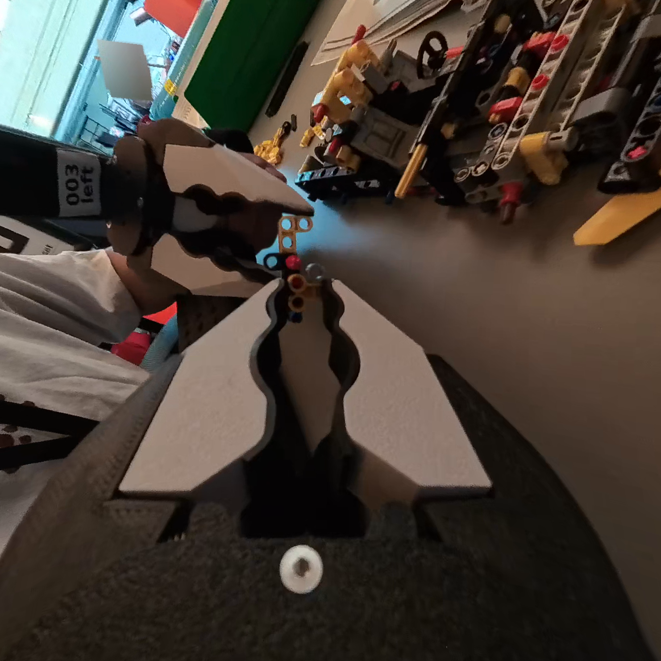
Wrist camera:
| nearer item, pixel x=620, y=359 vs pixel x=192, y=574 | pixel x=192, y=574 |
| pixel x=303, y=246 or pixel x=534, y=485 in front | pixel x=534, y=485 |
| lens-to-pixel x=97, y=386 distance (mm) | 303 |
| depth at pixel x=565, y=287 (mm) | 134 |
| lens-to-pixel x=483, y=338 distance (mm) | 149 |
